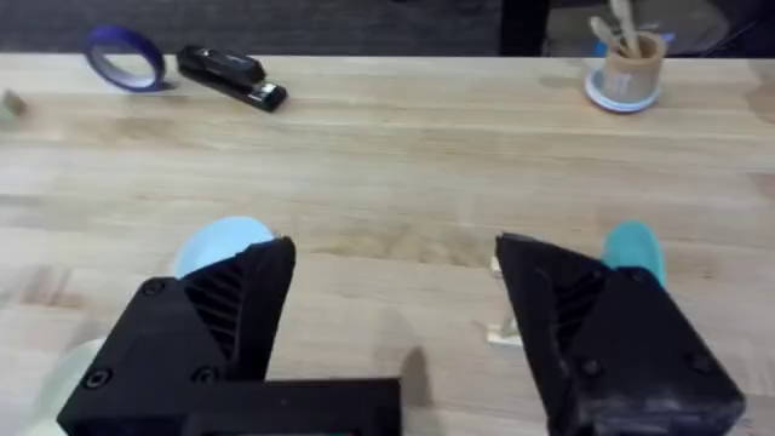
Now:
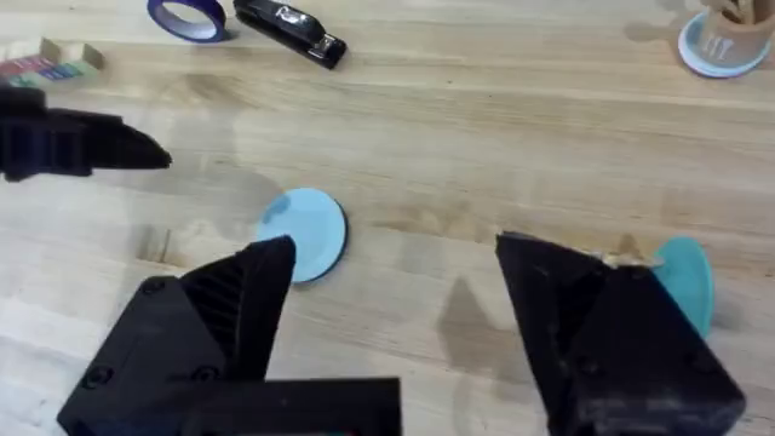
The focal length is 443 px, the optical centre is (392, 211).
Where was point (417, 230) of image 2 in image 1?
[356, 254]
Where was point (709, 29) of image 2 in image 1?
[608, 69]
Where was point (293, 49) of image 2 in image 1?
[233, 95]
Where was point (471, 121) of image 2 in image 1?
[409, 153]
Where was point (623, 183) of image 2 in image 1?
[556, 200]
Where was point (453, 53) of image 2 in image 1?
[390, 98]
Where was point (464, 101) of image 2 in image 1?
[401, 136]
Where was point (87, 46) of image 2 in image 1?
[10, 92]
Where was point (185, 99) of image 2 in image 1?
[112, 141]
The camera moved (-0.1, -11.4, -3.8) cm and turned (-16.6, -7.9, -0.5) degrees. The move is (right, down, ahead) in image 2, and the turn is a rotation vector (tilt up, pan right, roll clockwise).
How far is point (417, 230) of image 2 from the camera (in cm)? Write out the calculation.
Match in image 1: (356, 254)
Lens distortion: small
Corrected for the turn = (356, 254) rotated by (16.6, 7.9, 0.5) degrees = (418, 124)
Parallax in y = 124 - 230 = -106 px
Pixels from centre = 124 - 211 = -87 px
Depth = (focal length * move down - pixels from centre * move ahead) / parallax = (443 * (-11.4) - (-87) * (-3.8)) / (-106) = (-5050.2 - 330.6) / (-106) = -5380.8 / (-106) = 50.8 cm
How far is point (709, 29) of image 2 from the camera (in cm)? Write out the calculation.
Match in image 1: (608, 69)
Lens distortion: small
Corrected for the turn = (608, 69) rotated by (16.6, 7.9, 0.5) degrees = (737, -112)
Parallax in y = -112 - 29 = -141 px
Pixels from centre = -112 - 211 = -323 px
Depth = (focal length * move down - pixels from centre * move ahead) / parallax = (443 * (-11.4) - (-323) * (-3.8)) / (-141) = (-5050.2 - 1227.4) / (-141) = -6277.6 / (-141) = 44.5 cm
